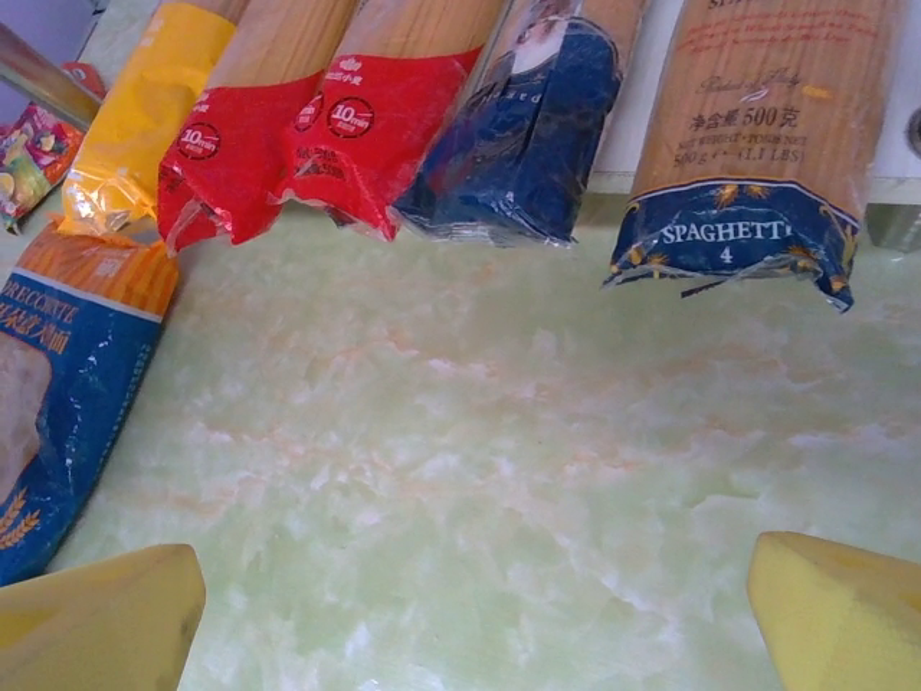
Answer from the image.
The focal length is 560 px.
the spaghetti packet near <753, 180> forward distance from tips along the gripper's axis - 11 cm.
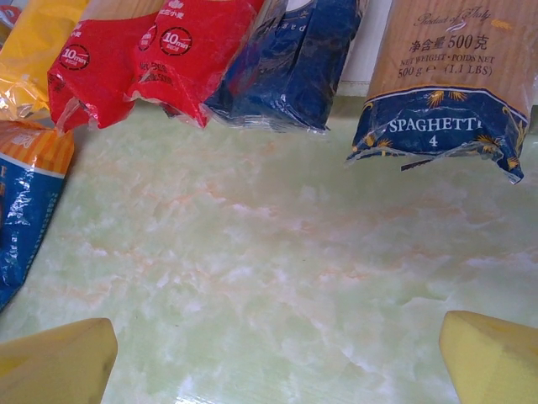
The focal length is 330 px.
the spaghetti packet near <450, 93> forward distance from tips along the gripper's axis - 8 cm.
